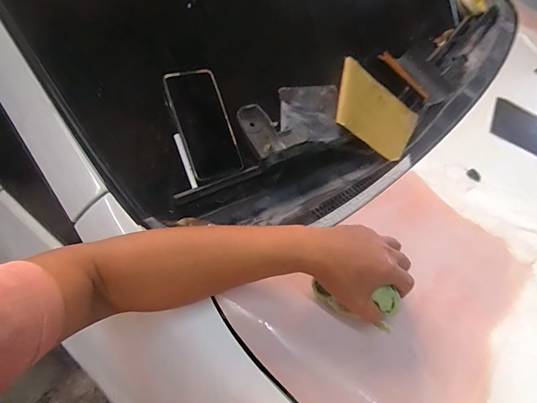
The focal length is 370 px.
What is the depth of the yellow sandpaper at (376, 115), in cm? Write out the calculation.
Edge pixels: (346, 57), (396, 160)
Physical size across the line of sight ≈ 21.4 cm
Apparent size = √((396 − 346)² + (160 − 57)²) = 114 px
Depth = focal length × physical size ÷ apparent size = 370 × 21.4 ÷ 114 = 69.5 cm
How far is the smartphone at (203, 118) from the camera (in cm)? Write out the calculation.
Edge pixels: (183, 71), (223, 177)
Physical size across the line of sight ≈ 16.8 cm
Apparent size = √((223 − 183)² + (177 − 71)²) = 113 px
Depth = focal length × physical size ÷ apparent size = 370 × 16.8 ÷ 113 = 55.0 cm
